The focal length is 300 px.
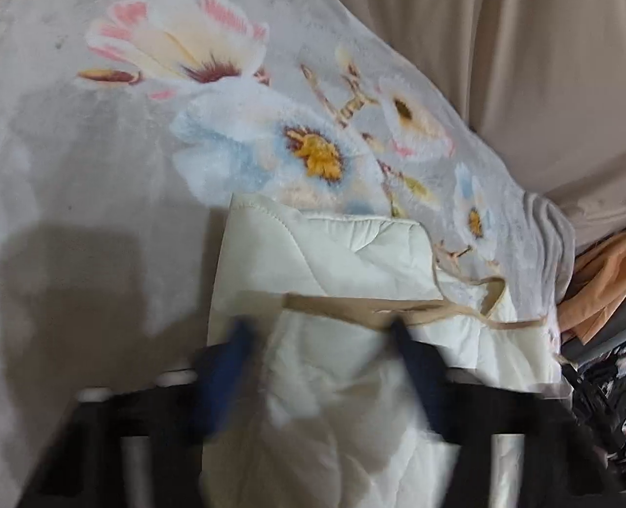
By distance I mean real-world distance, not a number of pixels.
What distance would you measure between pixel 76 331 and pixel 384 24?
1.864 feet

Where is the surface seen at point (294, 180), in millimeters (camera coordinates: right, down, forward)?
(-15, -59, 238)

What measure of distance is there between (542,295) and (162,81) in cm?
86.5

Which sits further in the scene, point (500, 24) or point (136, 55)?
point (500, 24)

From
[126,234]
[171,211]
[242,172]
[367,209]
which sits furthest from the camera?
[367,209]

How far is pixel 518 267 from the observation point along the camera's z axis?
1.715 feet

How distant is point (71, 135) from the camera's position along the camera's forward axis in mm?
130

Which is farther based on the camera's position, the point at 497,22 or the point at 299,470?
the point at 497,22

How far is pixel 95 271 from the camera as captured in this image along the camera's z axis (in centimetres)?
12.1

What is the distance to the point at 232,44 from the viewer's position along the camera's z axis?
24.0 cm

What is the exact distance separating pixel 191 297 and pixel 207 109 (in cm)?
14.9

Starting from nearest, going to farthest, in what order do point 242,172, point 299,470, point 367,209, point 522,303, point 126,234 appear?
point 299,470
point 126,234
point 242,172
point 367,209
point 522,303

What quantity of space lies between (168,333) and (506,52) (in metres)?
0.614

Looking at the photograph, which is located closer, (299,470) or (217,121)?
(299,470)

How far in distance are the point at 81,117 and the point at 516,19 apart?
1.925ft

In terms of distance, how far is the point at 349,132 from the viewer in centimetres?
31.8

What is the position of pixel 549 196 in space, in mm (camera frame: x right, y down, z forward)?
(685, -158, 660)

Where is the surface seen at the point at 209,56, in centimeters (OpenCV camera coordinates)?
(-9.8, -18.1, 22.3)

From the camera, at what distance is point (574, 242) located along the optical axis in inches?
24.26

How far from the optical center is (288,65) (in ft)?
0.927

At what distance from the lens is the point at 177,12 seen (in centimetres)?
20.5

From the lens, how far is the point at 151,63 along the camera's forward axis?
0.185 metres

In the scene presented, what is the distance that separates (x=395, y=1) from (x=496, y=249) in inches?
18.72
